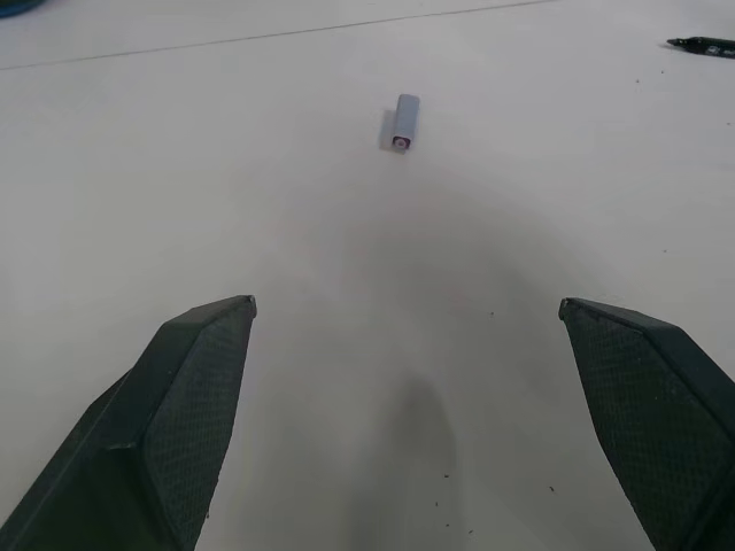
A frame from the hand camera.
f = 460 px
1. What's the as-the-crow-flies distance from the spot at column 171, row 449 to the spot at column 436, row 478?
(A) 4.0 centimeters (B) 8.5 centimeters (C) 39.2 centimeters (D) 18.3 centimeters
B
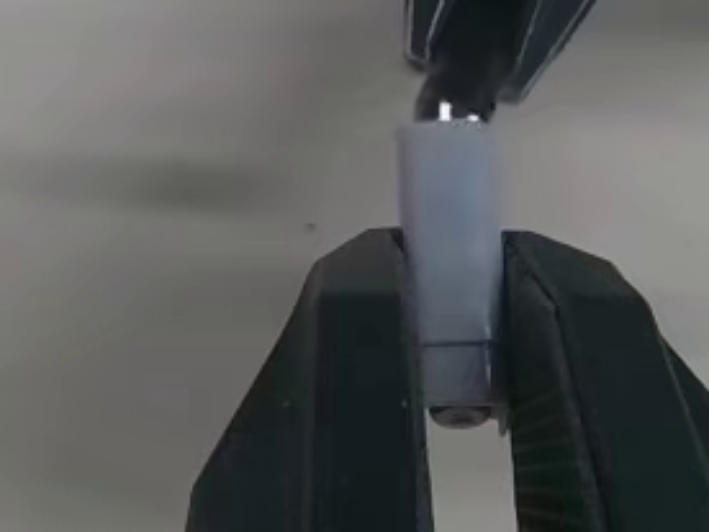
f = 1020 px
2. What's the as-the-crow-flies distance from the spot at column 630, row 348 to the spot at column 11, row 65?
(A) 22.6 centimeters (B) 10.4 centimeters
A
